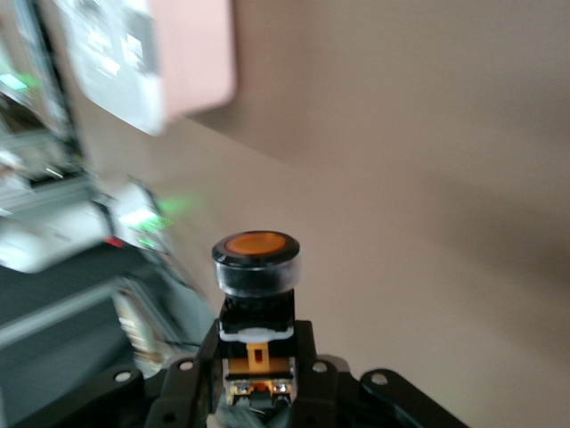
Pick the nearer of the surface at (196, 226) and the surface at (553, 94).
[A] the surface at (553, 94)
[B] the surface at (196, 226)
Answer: [A] the surface at (553, 94)
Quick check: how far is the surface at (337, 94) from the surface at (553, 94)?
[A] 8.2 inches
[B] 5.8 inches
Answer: [A] 8.2 inches
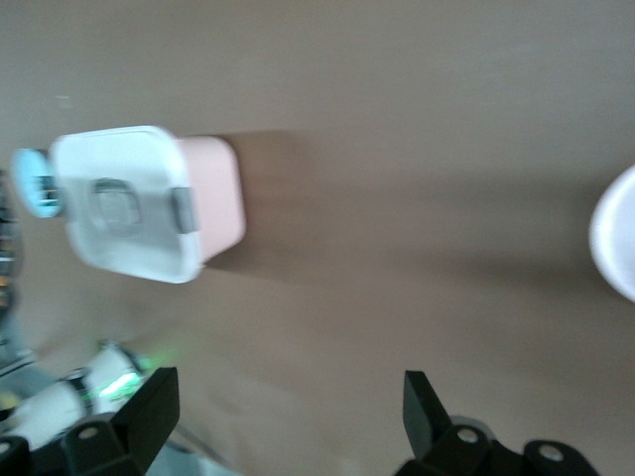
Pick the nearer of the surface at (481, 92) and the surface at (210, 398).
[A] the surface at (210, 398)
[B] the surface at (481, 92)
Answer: [B] the surface at (481, 92)
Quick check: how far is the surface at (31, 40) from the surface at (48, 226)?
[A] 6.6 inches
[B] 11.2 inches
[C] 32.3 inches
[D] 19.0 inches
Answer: [D] 19.0 inches
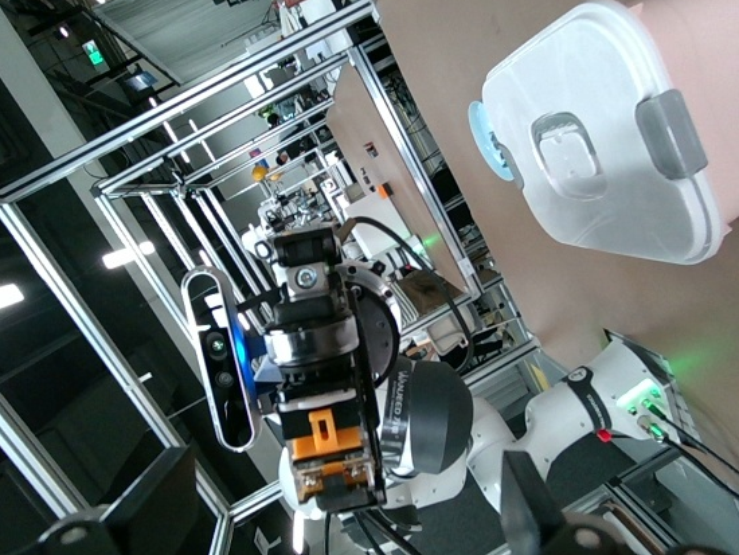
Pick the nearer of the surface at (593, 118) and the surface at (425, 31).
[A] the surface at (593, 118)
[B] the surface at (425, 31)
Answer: [A] the surface at (593, 118)
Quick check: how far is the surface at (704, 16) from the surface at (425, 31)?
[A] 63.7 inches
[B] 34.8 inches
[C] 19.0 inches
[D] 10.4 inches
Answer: [B] 34.8 inches
